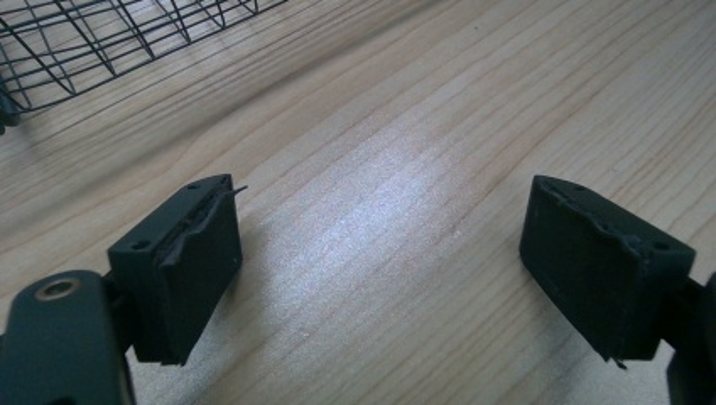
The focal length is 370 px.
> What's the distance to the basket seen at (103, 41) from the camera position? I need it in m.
About 0.137 m.
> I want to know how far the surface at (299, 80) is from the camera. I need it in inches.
Roughly 5.1 in from the viewpoint.
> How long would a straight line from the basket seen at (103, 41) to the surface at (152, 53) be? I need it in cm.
Close to 2.3 cm.
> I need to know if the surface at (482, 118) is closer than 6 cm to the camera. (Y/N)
N
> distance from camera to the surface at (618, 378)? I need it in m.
Maybe 0.090 m.
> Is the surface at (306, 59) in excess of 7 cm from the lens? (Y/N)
Y
